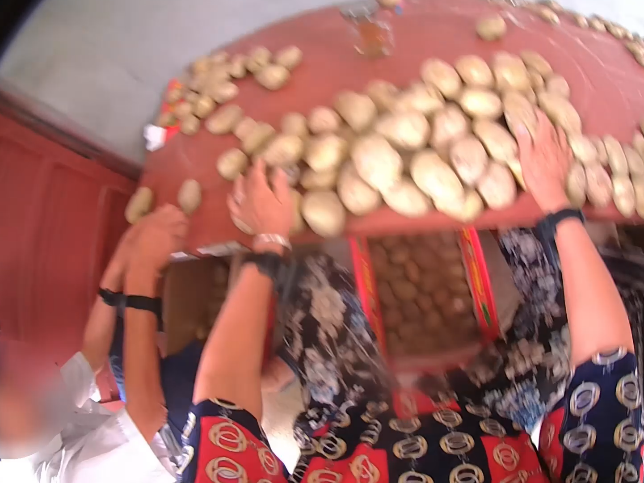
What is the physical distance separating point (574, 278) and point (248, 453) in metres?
0.37

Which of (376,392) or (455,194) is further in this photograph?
(376,392)

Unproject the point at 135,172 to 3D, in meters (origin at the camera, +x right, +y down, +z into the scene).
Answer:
(-0.618, -0.240, 0.733)

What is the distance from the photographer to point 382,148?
33.5 centimetres

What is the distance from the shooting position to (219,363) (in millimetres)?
261

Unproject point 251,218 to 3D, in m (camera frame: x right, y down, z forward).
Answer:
(-0.106, -0.035, 0.409)

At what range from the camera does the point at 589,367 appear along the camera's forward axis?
0.459 feet

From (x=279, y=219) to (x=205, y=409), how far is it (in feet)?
0.86

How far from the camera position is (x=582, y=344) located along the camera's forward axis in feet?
0.53

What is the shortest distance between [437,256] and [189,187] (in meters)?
0.64

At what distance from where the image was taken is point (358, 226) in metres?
0.41

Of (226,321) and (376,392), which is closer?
(226,321)

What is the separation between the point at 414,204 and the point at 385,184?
0.05 meters

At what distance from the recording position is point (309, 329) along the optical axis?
460mm

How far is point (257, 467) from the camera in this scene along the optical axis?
18.2 cm

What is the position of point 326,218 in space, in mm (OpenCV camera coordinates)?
(6, -33, 392)

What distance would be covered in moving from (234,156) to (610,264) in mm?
733

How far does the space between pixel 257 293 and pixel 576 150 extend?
0.52 meters

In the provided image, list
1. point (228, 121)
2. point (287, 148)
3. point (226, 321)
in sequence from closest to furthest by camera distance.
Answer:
point (226, 321), point (287, 148), point (228, 121)

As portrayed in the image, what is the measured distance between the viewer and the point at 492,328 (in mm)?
452

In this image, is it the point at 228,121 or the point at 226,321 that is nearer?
the point at 226,321

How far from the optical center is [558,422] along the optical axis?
0.14 m

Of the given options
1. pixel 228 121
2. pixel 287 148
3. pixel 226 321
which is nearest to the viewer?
pixel 226 321
